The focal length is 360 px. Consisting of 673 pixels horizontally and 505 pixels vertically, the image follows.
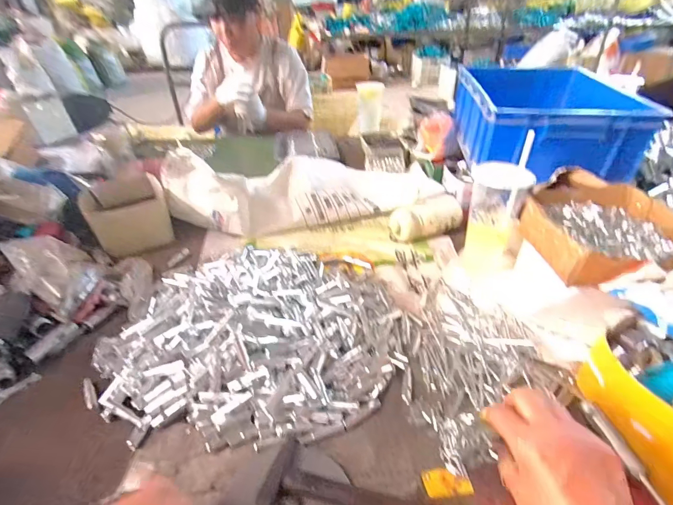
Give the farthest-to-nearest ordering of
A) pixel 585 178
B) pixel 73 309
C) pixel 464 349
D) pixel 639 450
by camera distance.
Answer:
pixel 585 178
pixel 73 309
pixel 464 349
pixel 639 450

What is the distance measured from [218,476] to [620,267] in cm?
51.0

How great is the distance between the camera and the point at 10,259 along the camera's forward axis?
0.560m

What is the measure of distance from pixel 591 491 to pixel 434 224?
0.502 m

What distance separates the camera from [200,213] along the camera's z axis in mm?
742

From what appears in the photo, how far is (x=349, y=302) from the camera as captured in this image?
0.529m

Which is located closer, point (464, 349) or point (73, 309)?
point (464, 349)

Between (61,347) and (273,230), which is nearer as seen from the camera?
(61,347)

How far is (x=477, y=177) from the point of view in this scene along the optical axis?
584mm

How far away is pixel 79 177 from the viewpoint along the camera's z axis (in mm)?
849

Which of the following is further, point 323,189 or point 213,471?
point 323,189

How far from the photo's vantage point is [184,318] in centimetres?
49.7

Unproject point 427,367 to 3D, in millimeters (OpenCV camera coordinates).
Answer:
(120, 150, 476)

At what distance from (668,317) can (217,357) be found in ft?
1.575

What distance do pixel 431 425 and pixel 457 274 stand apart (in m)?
0.298

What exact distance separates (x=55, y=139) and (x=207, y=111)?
1.571ft

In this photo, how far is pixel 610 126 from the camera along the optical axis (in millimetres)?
636

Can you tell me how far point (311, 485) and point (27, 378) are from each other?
42.0cm

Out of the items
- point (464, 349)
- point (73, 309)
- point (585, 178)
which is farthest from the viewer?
point (585, 178)

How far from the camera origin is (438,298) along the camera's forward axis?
586 millimetres

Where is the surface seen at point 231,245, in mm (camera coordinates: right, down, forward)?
(-212, -14, 738)

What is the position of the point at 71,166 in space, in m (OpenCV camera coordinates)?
(-0.697, -0.227, 0.957)

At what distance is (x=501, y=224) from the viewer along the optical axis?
23.23 inches
